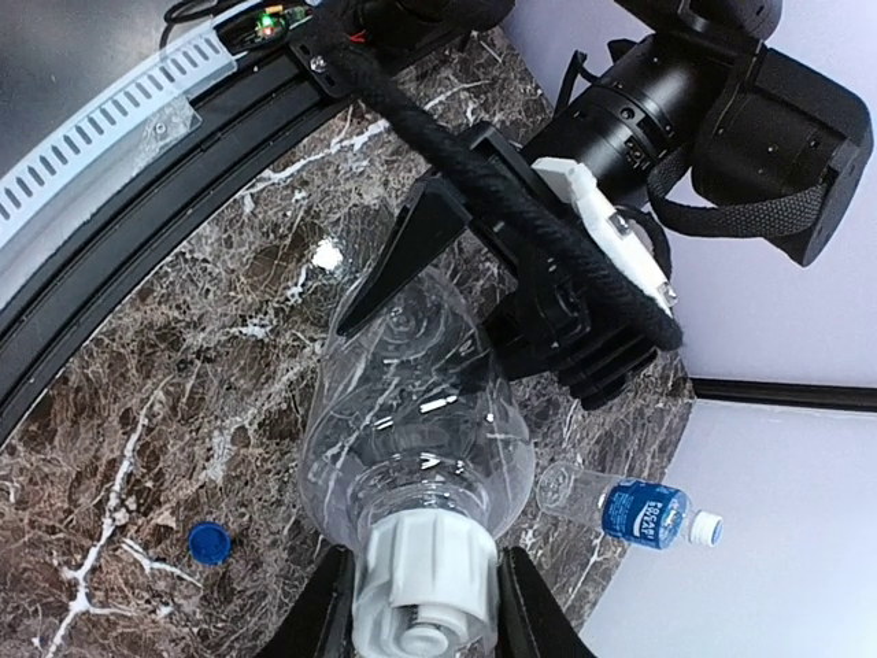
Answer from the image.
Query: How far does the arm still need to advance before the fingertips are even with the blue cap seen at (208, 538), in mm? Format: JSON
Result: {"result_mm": 141}
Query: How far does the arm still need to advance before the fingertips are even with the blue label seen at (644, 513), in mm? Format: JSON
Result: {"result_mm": 209}
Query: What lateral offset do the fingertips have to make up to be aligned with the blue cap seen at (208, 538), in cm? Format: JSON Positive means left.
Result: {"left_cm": 16}
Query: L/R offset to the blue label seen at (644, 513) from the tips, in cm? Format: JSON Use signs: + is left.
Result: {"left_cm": -20}
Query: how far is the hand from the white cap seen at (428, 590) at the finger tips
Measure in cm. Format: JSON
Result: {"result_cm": 2}
